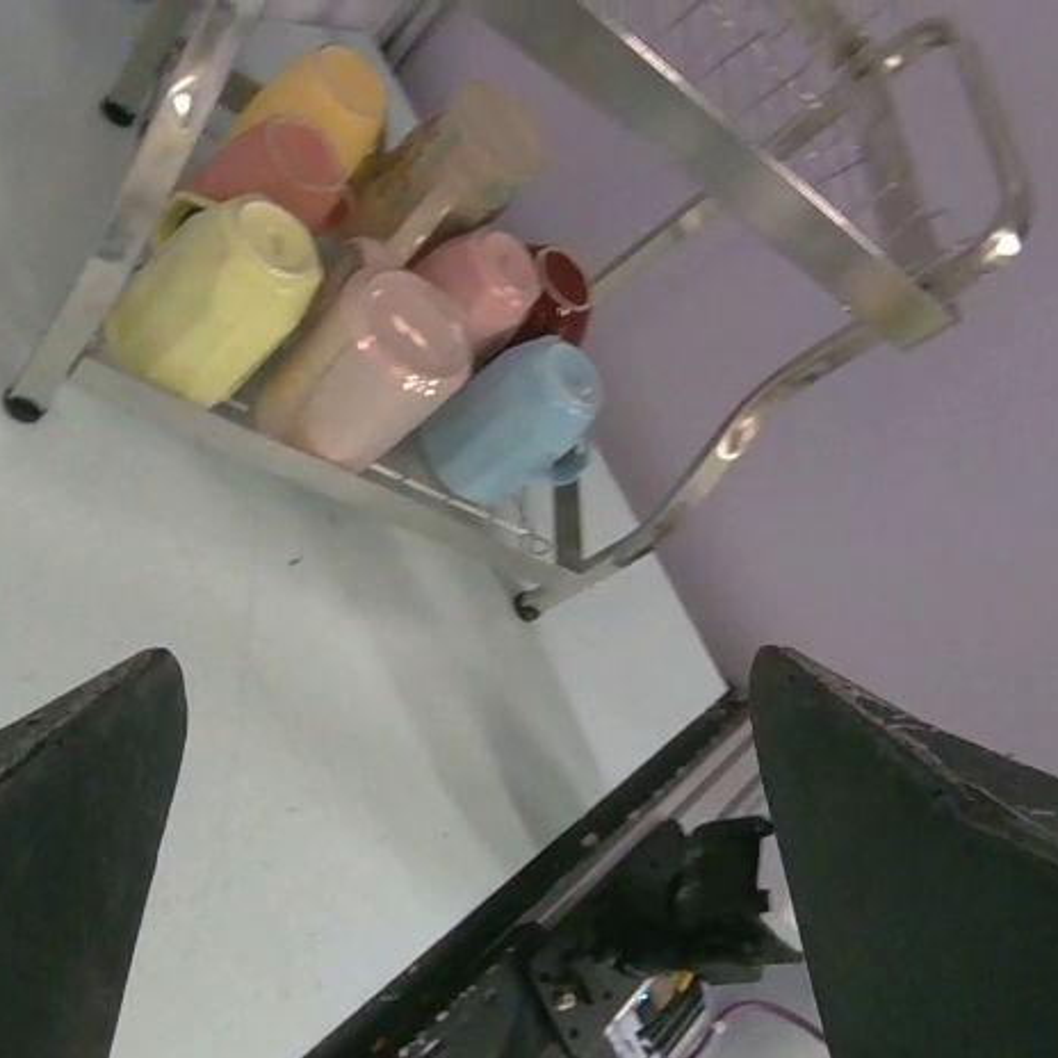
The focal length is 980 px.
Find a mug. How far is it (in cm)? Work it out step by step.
Position in the image: (208, 306)
Edges: (165, 389), (268, 201)
Span in the image = sqrt((268 - 165)^2 + (389 - 201)^2) = 214 px
True span ≈ 11.7 cm
Distance = focal length * true span / span in the image = 980 * 11.7 / 214 = 53.6 cm
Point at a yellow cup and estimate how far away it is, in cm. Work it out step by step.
Position in the image: (329, 90)
Edges: (266, 87), (383, 122)
Span in the image = sqrt((383 - 266)^2 + (122 - 87)^2) = 122 px
True span ≈ 7.7 cm
Distance = focal length * true span / span in the image = 980 * 7.7 / 122 = 61.9 cm
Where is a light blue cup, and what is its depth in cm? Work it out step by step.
Position in the image: (505, 434)
Edges: (451, 491), (594, 366)
Span in the image = sqrt((594 - 451)^2 + (491 - 366)^2) = 190 px
True span ≈ 12.8 cm
Distance = focal length * true span / span in the image = 980 * 12.8 / 190 = 66.0 cm
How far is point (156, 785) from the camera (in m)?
0.137
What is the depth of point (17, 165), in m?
0.619
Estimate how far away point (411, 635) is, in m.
0.678
